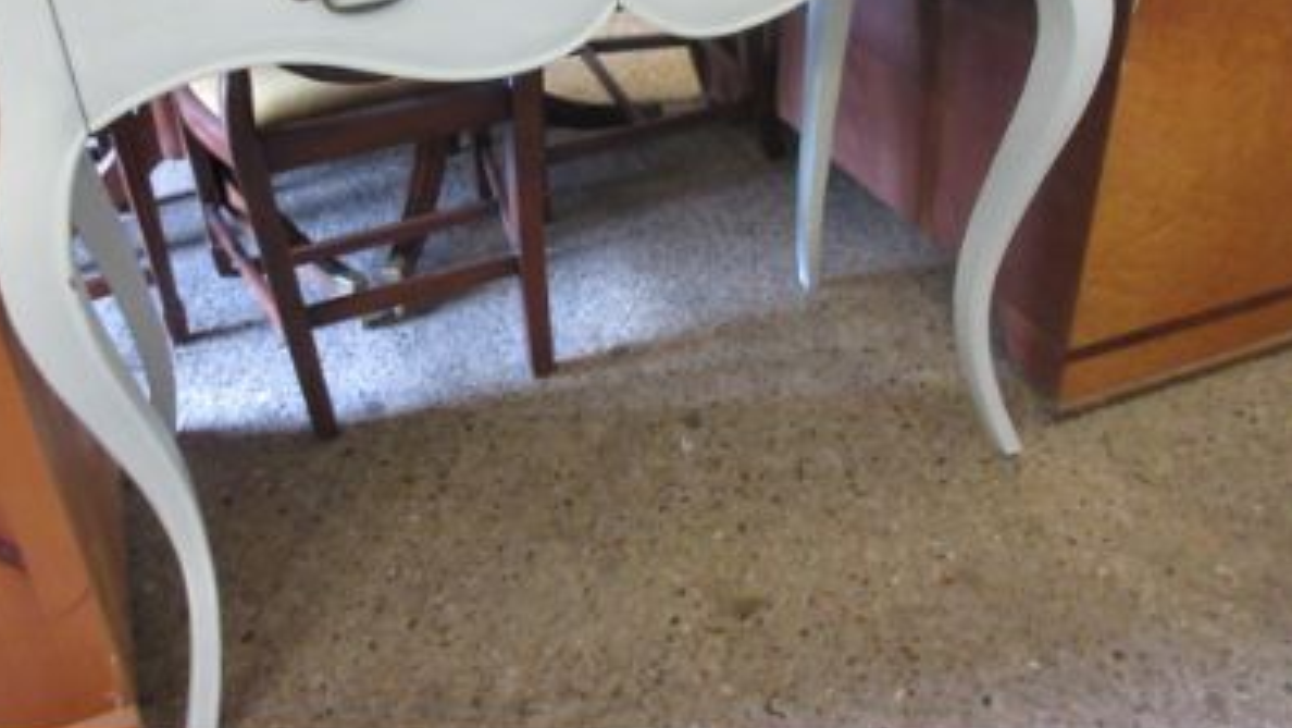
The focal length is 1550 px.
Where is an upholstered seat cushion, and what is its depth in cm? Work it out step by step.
Position in the image: (301, 96)
Edge pixels: (197, 96), (422, 86)
Size in pixels = √((422 − 197)² + (96 − 86)²) = 225 px
Physical size ≈ 26.9 cm
Distance from the camera = focal length × physical size ÷ size in pixels = 1550 × 26.9 ÷ 225 = 185.3 cm
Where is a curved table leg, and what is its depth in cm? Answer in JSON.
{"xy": [60, 292], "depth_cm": 125.6}
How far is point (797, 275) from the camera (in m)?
2.196
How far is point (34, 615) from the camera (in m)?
1.436
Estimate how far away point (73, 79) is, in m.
1.216
